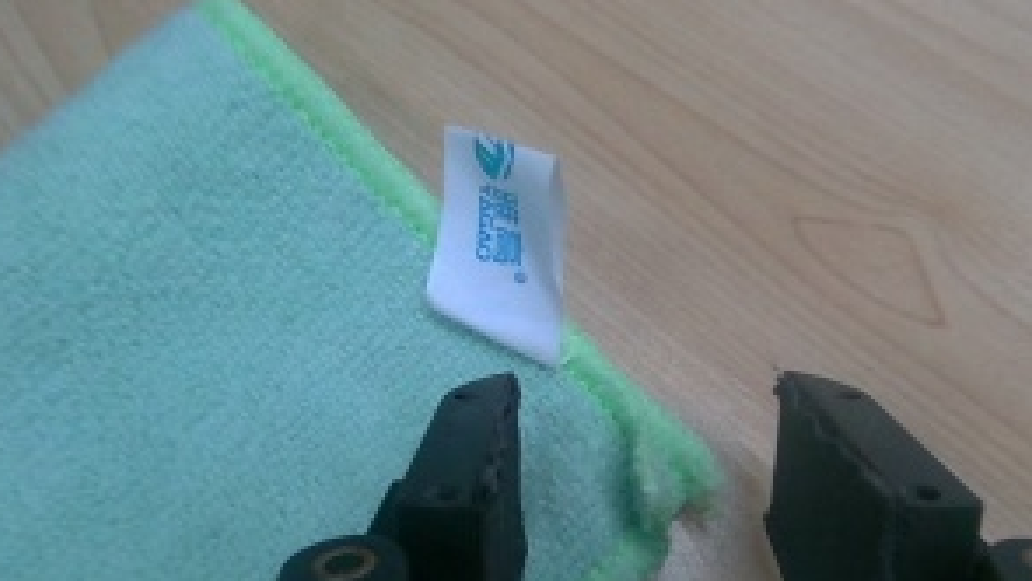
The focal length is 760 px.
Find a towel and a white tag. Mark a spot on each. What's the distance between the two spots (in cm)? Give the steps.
Towel: pixel (155, 362), depth ≈ 11.2 cm
White tag: pixel (495, 288), depth ≈ 11.6 cm
Offset across the image ≈ 5.1 cm
Depth offset = 11.6 − 11.2 = 0.4 cm
Straight-line distance = √(offset across the image² + depth offset²) = √(5.1² + 0.4²) = 5.1 cm
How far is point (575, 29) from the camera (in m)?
0.156
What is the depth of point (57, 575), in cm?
9.6
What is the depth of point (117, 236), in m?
0.123
